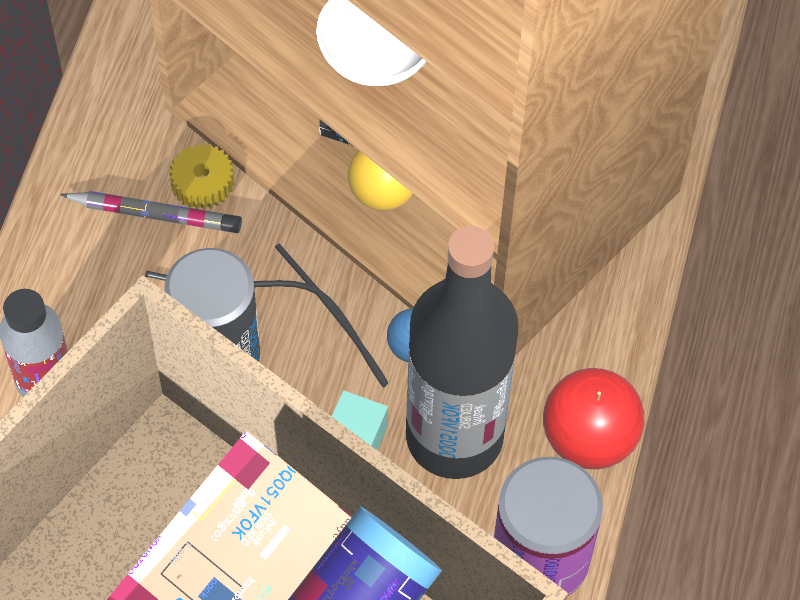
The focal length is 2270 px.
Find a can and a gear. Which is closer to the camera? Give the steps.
Can: pixel (551, 518), depth: about 160.2 cm
Gear: pixel (201, 166), depth: about 184.1 cm
Depths: 160.2 < 184.1
Answer: can
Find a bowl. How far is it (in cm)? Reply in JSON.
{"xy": [363, 47], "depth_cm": 168.3}
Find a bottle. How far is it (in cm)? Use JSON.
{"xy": [30, 338], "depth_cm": 167.3}
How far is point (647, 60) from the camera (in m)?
1.559
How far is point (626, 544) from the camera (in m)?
2.632
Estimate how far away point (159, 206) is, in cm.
182.4
